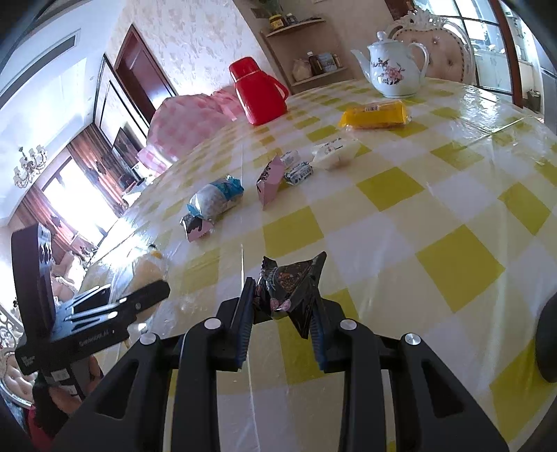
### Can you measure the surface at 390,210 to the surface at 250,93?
Roughly 23.6 in.

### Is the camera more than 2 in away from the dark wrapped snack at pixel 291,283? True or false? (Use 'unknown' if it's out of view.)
True.

